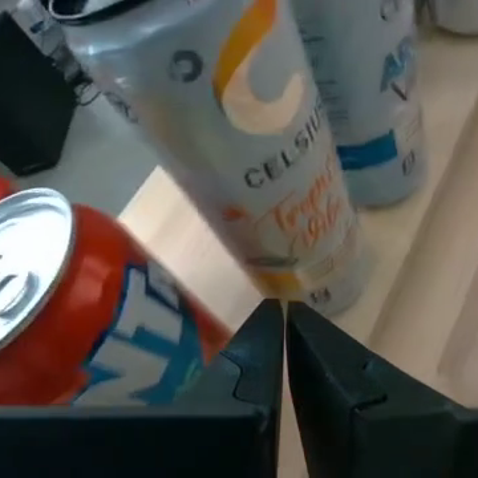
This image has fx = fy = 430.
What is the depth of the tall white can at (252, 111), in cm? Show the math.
Real size ≈ 5.1 cm
Edges: (173, 175), (311, 65)
Size in the image = √((311 − 173)² + (175 − 65)²) = 176 px
Depth = focal length × real size ÷ size in the image = 430 × 5.1 ÷ 176 = 12.5 cm
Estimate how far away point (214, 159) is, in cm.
11.9
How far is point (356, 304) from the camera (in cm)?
19.9
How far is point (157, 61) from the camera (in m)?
0.10
